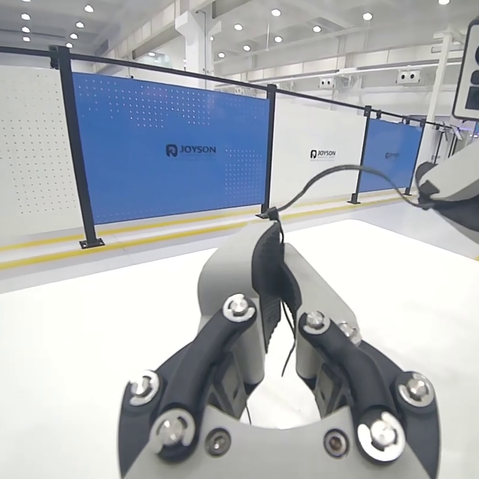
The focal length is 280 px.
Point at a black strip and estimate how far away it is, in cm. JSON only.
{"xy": [64, 56], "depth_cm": 145.4}
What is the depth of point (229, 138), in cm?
231.4
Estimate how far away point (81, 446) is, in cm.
19.4
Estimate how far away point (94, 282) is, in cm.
39.9
